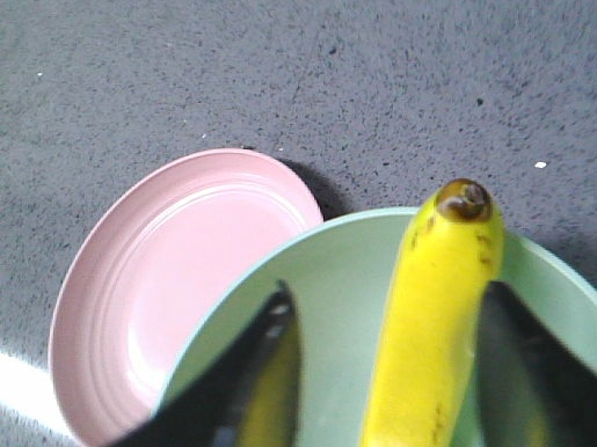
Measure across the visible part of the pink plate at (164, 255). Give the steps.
Actual size ≈ 19.3 cm
Edge pixels: (55, 394), (268, 156)
Size in the image = √((268 - 55)² + (394 - 156)²) = 319 px
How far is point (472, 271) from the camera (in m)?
0.19
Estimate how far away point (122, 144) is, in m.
0.47
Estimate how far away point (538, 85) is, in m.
0.35
